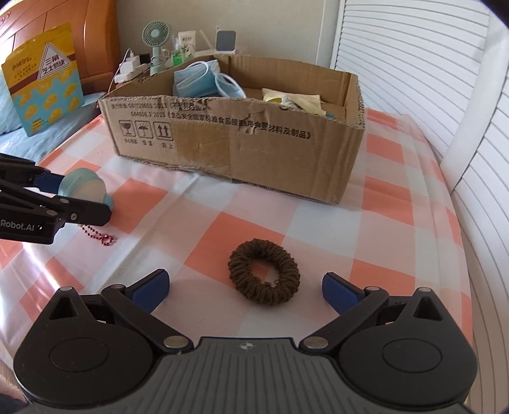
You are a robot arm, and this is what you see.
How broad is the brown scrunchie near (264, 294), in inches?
Probably around 1.9in.

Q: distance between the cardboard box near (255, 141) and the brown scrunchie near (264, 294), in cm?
Best guess: 11.1cm.

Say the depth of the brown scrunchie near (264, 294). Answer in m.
It's about 0.135m away.

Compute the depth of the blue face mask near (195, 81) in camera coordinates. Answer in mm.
The blue face mask near (195, 81) sits about 286mm away.

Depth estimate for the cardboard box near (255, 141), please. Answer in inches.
Roughly 6.9in.

